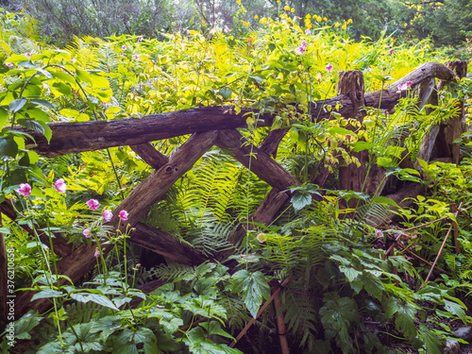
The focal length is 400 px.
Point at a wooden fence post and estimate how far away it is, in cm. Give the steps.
Pixel: (358, 100)
Edges: (352, 70), (353, 205)
Size in pixels = √((353 - 352)² + (205 - 70)²) = 135 px
Physical size ≈ 74.3 cm
Depth = focal length · physical size / size in pixels = 400 · 74.3 / 135 = 220.1 cm
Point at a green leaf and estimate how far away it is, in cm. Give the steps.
Pixel: (93, 299)
Edges: (71, 294), (117, 308)
Size in pixels = √((117 - 71)² + (308 - 294)²) = 48 px
Physical size ≈ 14.5 cm
Depth = focal length · physical size / size in pixels = 400 · 14.5 / 48 = 120.8 cm
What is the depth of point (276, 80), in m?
1.840
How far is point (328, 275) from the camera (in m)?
1.650
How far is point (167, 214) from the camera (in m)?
1.831
